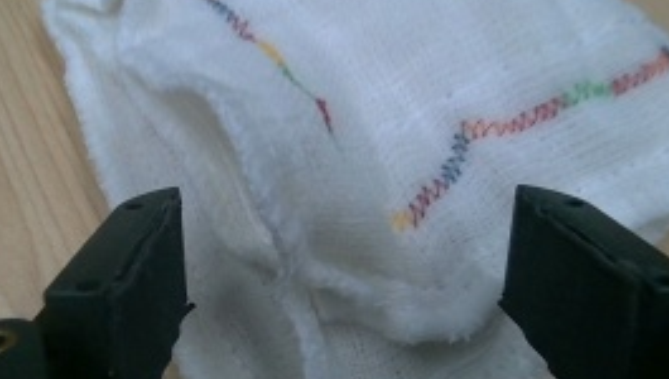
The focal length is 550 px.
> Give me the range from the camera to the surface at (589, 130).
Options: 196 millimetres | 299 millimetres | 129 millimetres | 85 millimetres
129 millimetres
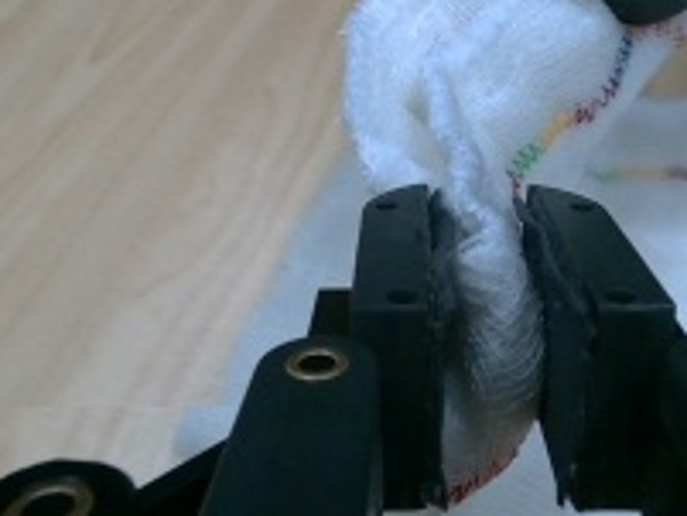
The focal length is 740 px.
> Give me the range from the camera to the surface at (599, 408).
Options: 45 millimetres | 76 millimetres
76 millimetres
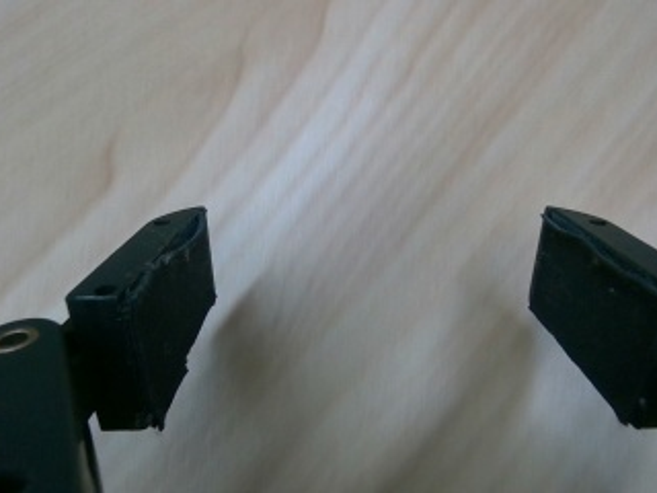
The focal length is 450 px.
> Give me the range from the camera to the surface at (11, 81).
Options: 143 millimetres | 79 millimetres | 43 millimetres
143 millimetres
